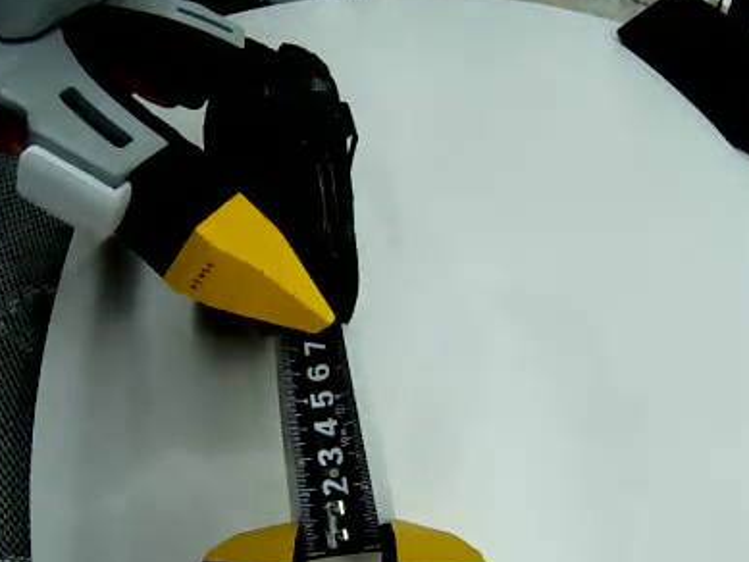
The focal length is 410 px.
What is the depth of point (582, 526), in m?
0.12
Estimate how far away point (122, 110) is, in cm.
9.4
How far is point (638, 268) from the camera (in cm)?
16.9
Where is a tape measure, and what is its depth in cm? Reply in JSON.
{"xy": [334, 497], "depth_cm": 11.0}
